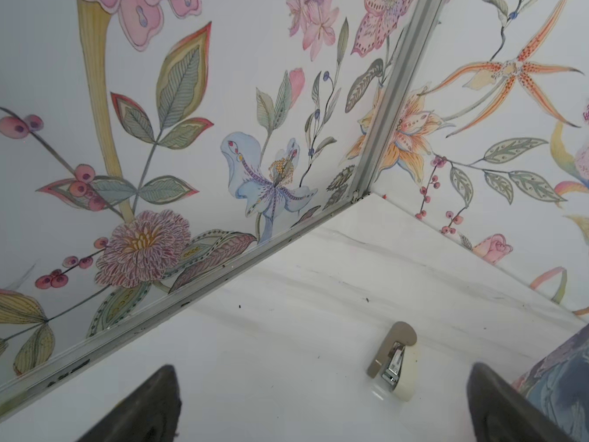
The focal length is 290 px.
### For the small stapler at [393, 362] and the surface at [11, 72], which is farther from the camera?
The small stapler at [393, 362].

### Which one is closer up, the surface at [17, 17] or the surface at [245, 373]?
The surface at [17, 17].

### Camera-wise, the surface at [49, 200] or the surface at [164, 398], which is closer?
The surface at [164, 398].

### Compute the depth of the surface at [414, 43] in camera coordinates. Use cm. Round it. Spell it out.
Forty-eight centimetres.

### depth from camera for the surface at [352, 25]
Use cm. Round it. Spell it out.
Thirty-seven centimetres.

### Between the small stapler at [393, 362] and the surface at [49, 200], how far is it, in cm? Round it. Spell it out.
Thirty centimetres.

### Straight-line distance, the surface at [164, 398] to the surface at [17, 17], in cm? Round it. Spell it out.
Twenty centimetres.

